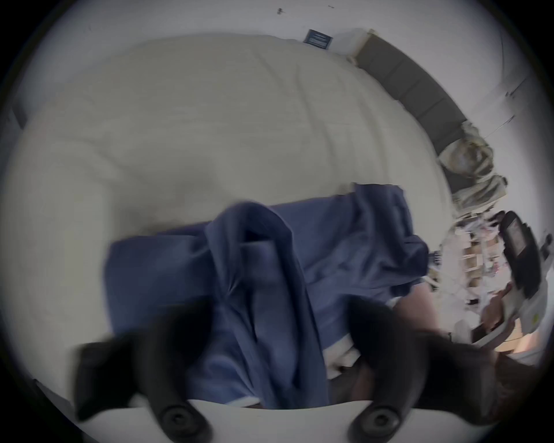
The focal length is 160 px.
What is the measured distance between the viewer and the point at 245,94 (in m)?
0.221

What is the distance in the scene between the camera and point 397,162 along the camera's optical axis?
1.109 ft

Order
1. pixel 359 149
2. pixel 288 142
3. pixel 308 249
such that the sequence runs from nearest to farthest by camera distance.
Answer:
pixel 308 249 < pixel 288 142 < pixel 359 149

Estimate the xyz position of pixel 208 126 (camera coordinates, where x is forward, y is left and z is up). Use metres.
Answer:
(0.181, 0.091, 0.126)

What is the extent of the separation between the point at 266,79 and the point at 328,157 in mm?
219

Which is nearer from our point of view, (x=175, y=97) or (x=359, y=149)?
(x=175, y=97)

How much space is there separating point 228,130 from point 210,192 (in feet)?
0.307

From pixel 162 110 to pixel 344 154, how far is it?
0.981 ft

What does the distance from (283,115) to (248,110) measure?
5.8 centimetres

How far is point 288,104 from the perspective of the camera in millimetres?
246

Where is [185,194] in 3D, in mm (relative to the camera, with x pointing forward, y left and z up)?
(151, 94, 29)

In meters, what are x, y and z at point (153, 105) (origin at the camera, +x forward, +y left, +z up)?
(0.160, 0.189, 0.178)

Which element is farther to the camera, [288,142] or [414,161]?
[414,161]

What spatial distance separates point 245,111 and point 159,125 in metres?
0.127

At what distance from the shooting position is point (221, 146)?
0.180 meters

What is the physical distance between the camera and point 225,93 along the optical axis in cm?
20.9

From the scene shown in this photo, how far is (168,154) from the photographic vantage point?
0.502 ft

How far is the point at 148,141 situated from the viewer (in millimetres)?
147

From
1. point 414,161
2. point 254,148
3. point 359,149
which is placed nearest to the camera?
point 254,148

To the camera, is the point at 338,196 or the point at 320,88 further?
the point at 320,88

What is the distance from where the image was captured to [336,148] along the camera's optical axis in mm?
253

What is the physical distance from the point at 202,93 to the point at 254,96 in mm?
89

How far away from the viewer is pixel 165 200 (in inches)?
5.56
